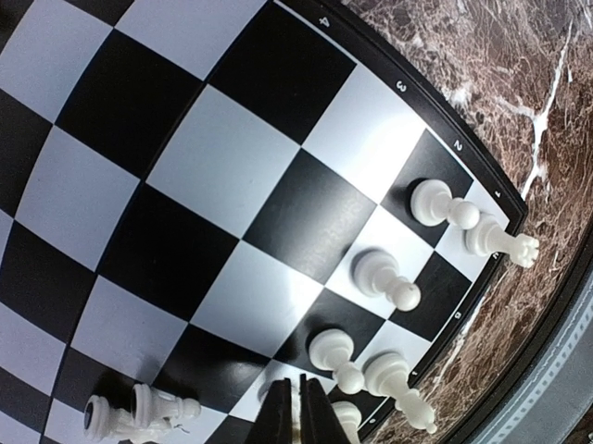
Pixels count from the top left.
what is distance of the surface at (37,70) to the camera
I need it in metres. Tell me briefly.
The camera is separated from the surface at (37,70) by 0.064 metres.
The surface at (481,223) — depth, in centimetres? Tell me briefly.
Seen from the camera, the surface at (481,223) lies at a depth of 10.6 centimetres.
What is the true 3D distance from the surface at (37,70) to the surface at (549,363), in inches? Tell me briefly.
The estimated distance from the surface at (549,363) to the surface at (37,70) is 14.7 inches.
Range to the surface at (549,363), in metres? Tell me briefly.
The distance from the camera to the surface at (549,363) is 0.197 metres.
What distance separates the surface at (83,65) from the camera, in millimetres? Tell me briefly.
Measured from the camera, the surface at (83,65) is 68 millimetres away.
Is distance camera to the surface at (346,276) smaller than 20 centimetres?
yes
